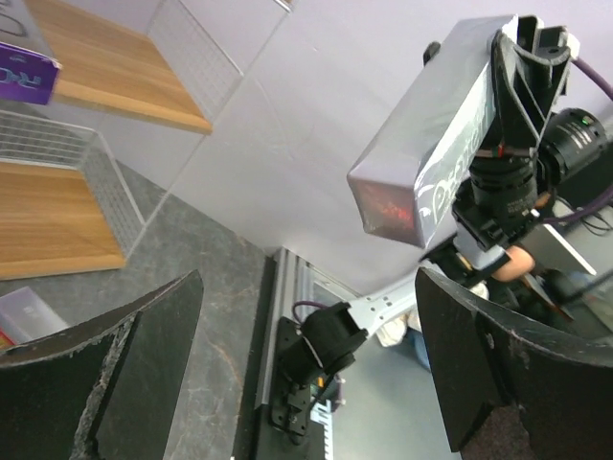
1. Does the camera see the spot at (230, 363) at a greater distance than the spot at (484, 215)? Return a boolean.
True
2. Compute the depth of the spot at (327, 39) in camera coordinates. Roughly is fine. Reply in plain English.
Roughly 0.62m.
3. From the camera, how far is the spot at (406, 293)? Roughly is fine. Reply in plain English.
Roughly 0.58m from the viewpoint.
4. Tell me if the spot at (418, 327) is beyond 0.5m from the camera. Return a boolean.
True
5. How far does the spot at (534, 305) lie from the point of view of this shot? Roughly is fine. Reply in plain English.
It's about 3.26m away.
